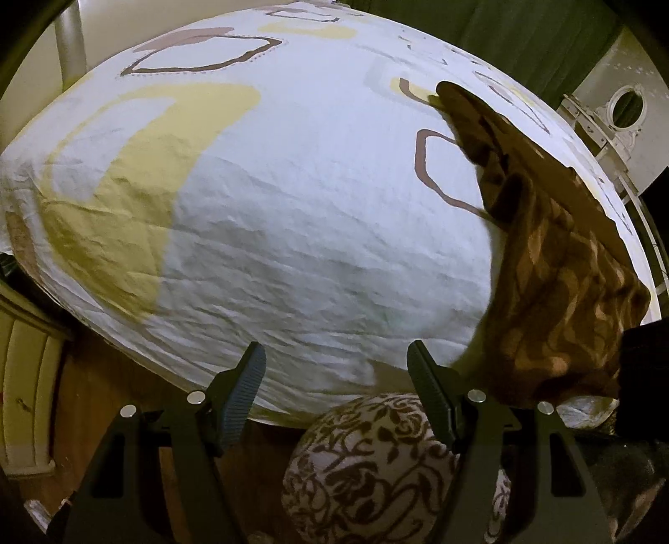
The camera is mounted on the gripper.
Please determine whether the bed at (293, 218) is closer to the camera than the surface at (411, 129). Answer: yes
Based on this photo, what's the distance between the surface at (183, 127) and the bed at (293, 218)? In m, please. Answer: 0.115
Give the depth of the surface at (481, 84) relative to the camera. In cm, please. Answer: 39.6
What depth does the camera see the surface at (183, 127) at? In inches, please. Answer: 5.3
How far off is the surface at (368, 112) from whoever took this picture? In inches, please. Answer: 7.3
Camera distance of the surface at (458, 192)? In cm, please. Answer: 16.0
